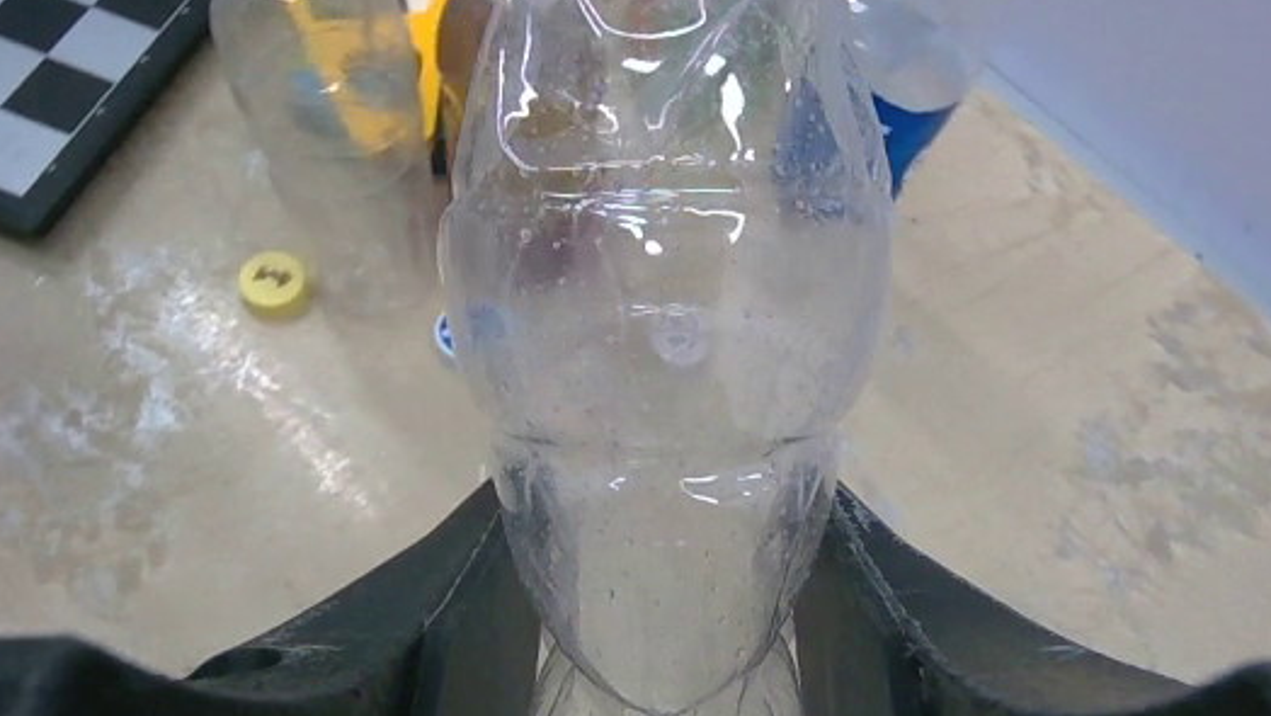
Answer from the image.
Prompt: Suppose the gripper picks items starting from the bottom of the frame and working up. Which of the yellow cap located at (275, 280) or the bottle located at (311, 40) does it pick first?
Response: the yellow cap

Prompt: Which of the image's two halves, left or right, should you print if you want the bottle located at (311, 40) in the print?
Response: left

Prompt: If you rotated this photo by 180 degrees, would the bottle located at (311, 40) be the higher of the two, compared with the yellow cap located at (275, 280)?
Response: no

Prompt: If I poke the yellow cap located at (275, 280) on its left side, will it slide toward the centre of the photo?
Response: yes

